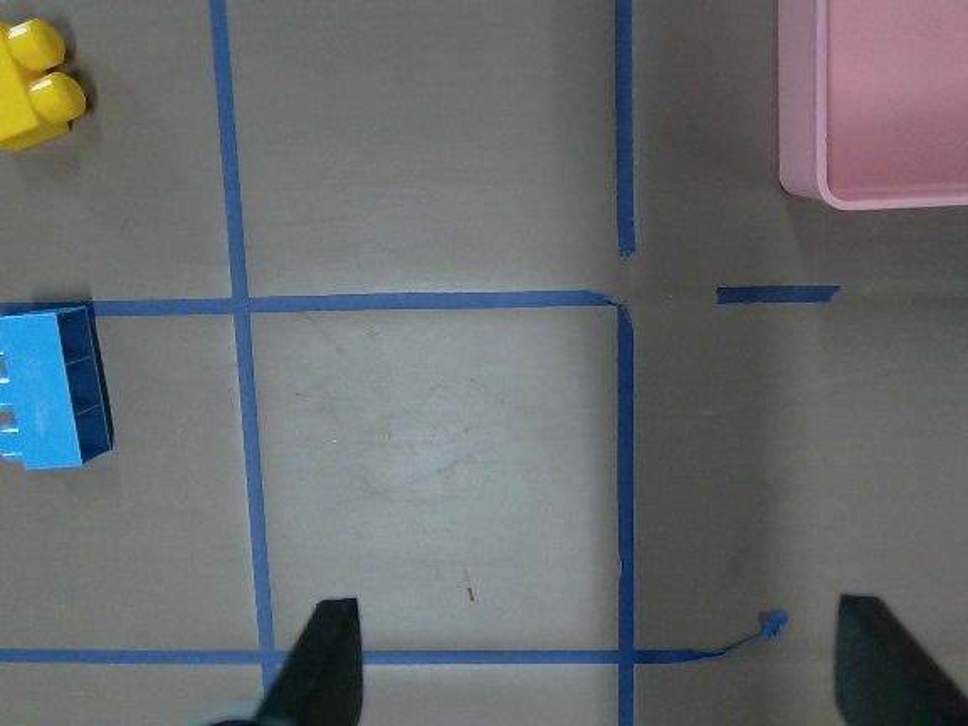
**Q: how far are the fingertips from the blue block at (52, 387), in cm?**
43.0 cm from the fingertips.

